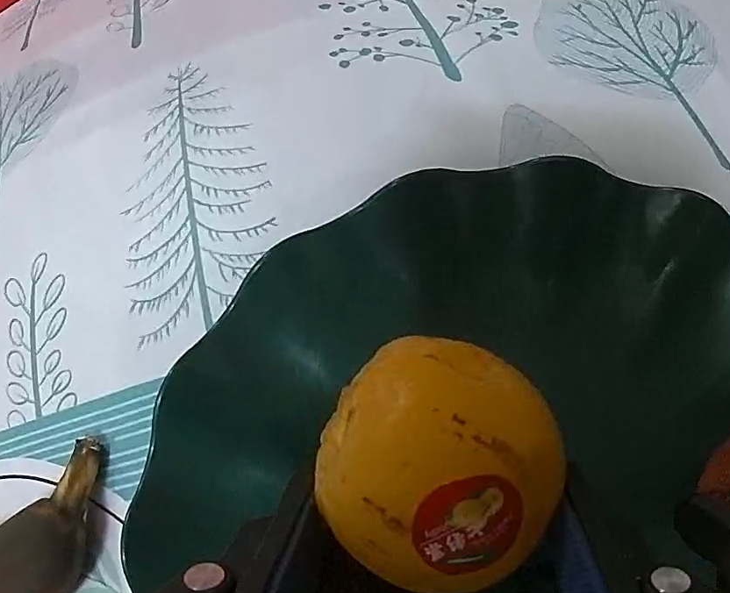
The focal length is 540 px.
How far back from the lens is the surface at (196, 207)?
[A] 19.9 centimetres [B] 43.0 centimetres [C] 92.9 centimetres
Answer: [A]
Between the surface at (522, 215) and the surface at (205, 112), how much farther out is the latter?
[A] 1.3 centimetres [B] 2.8 centimetres [C] 0.6 centimetres [D] 6.1 centimetres
Answer: [D]
Measure how far the surface at (61, 246) and the surface at (89, 147) are from each other.
[A] 10.2 centimetres [B] 20.5 centimetres [C] 5.0 centimetres [D] 41.3 centimetres
Answer: [C]
Estimate how far from the lens the surface at (390, 79) is.
[A] 11.5 centimetres [B] 21.1 centimetres
Answer: [B]
Depth to the surface at (89, 147), please.
[A] 13.1 centimetres [B] 22.2 centimetres
Answer: [B]
Find the depth of the surface at (505, 121).
[A] 32.3 centimetres [B] 12.0 centimetres [C] 7.3 centimetres [D] 19.7 centimetres
Answer: [D]
What's the straight distance from the surface at (390, 79) over to the surface at (522, 215)?
[A] 9.3 centimetres [B] 15.2 centimetres
Answer: [A]
